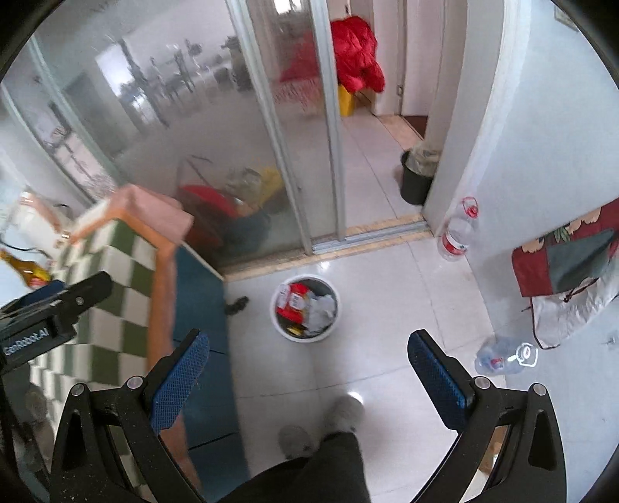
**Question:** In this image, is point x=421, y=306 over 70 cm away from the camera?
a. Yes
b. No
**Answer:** a

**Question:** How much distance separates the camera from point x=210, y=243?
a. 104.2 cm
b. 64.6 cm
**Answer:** a

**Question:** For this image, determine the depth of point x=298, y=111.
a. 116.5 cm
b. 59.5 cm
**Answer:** b

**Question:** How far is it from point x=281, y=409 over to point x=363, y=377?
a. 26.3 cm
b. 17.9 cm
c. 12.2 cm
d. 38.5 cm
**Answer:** d

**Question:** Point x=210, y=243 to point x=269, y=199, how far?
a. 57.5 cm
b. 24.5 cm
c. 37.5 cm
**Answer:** c

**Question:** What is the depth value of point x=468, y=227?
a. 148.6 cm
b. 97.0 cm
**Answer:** b

